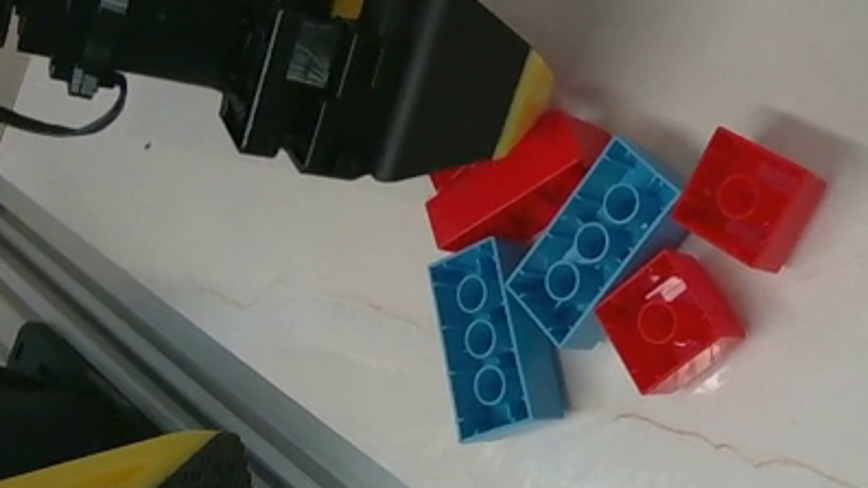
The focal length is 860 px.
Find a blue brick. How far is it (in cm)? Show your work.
Pixel: (615, 224)
Edge pixels: (543, 329), (661, 169)
Apparent size = √((661 - 543)² + (329 - 169)²) = 199 px
True size ≈ 6.5 cm
Depth = focal length × true size / apparent size = 860 × 6.5 / 199 = 28.1 cm
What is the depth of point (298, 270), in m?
0.382
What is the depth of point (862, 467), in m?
0.237
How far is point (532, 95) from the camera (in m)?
0.272
